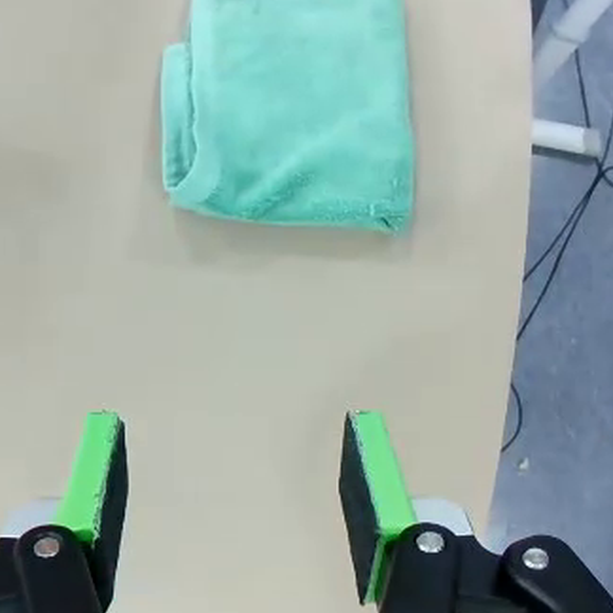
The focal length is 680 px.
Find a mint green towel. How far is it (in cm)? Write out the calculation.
Location: (286, 86)
Edges: (161, 105), (407, 105)
Size in pixels = 407 − 161 = 246 px
Actual size ≈ 17.5 cm
Distance = focal length × actual size / size in pixels = 680 × 17.5 / 246 = 48.4 cm
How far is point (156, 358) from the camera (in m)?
0.472
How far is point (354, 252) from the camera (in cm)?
47.2
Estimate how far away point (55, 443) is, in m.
0.468
